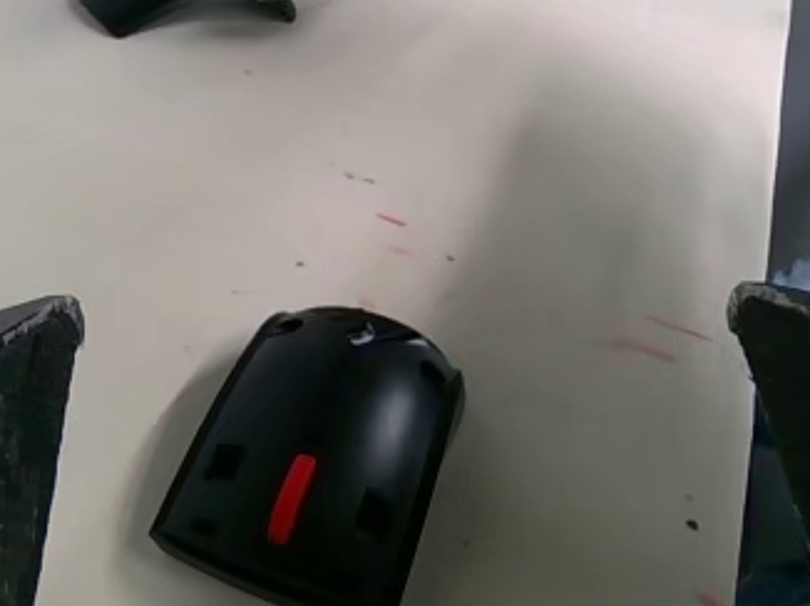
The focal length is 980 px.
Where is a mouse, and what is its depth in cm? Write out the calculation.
Location: (296, 500)
Opposite edges: (204, 418), (430, 493)
Size in pixels = sqrt((430 - 204)^2 + (493 - 418)^2) = 238 px
True size: about 5.6 cm
Distance from the camera = focal length * true size / size in pixels = 980 * 5.6 / 238 = 23.1 cm
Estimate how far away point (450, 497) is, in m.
0.252
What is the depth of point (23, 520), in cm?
8.5
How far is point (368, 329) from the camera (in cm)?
25.7
